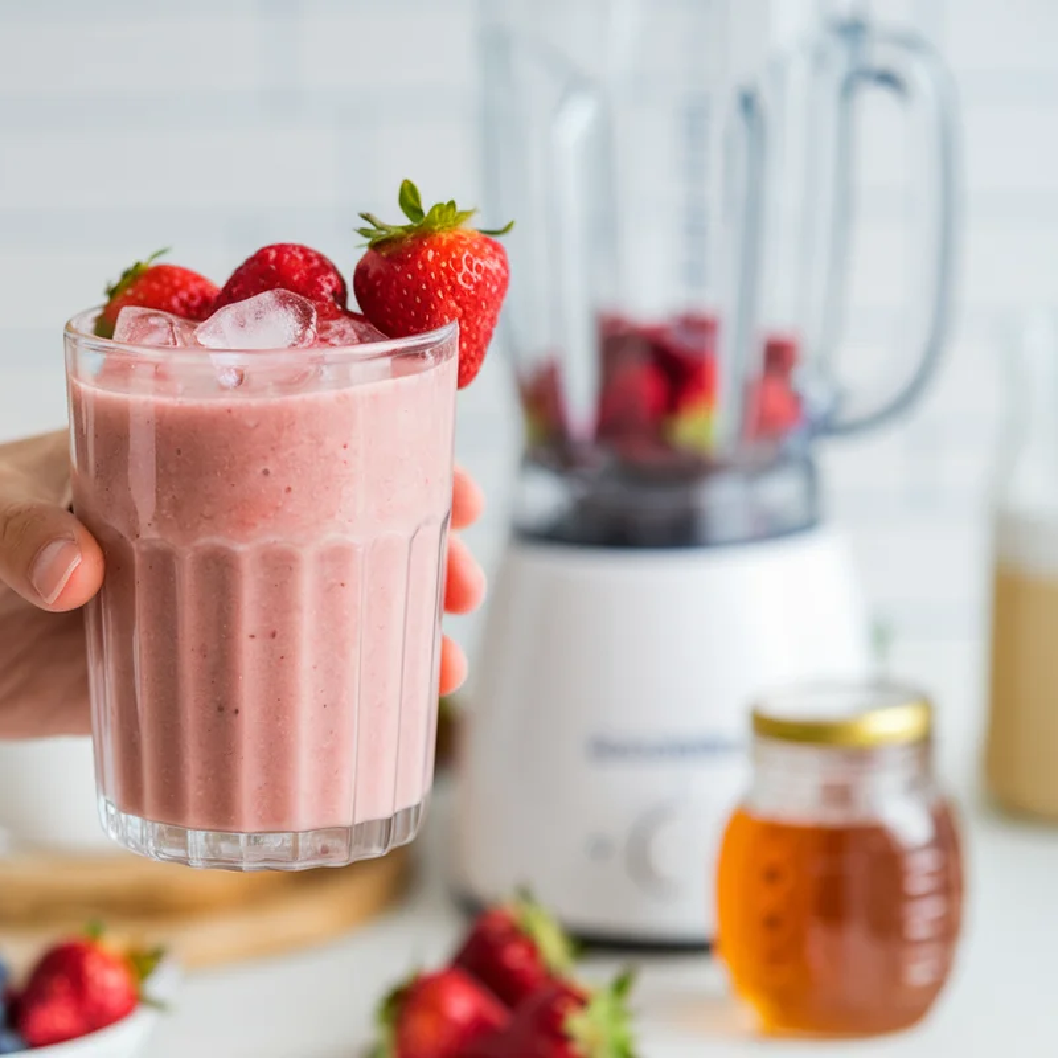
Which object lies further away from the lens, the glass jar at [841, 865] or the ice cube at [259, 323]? My answer is the glass jar.
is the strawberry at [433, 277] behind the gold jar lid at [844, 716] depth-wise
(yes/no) no
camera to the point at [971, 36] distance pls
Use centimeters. Roughly 124.4 cm.
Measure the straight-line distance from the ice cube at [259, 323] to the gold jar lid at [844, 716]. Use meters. ~0.313 m
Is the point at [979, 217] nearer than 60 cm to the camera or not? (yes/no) no
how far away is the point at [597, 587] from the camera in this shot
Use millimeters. Its depth is about 964 mm.
